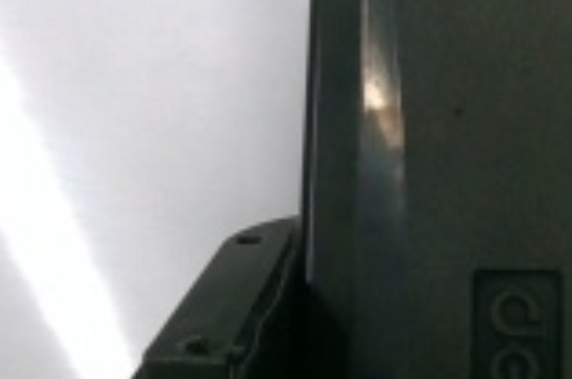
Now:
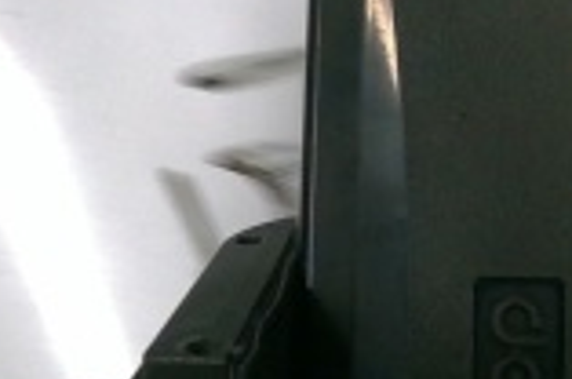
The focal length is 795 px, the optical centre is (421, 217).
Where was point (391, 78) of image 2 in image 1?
moved
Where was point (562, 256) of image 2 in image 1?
moved
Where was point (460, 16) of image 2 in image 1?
moved
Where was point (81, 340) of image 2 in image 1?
out of view
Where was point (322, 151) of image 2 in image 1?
on the gripper
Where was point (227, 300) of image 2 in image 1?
on the gripper
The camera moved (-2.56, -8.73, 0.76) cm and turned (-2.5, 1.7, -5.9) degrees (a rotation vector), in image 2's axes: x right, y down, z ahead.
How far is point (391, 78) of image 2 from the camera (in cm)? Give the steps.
Same point in image 1: it moved, so can't triangulate
Depth by eye ~ 8.0 cm
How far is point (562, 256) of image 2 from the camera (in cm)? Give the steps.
Same point in image 1: it moved, so can't triangulate
Depth by eye ~ 7.8 cm
